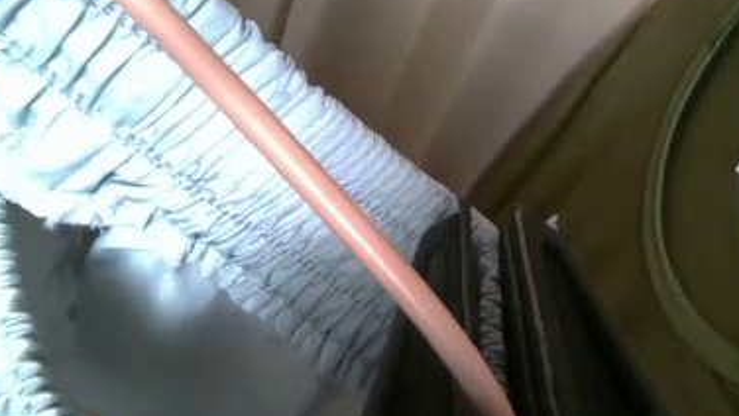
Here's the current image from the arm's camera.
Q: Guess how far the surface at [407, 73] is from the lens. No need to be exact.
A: 68 cm
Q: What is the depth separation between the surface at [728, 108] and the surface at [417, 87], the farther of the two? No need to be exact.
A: 32 cm
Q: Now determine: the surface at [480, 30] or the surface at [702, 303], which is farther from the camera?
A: the surface at [480, 30]
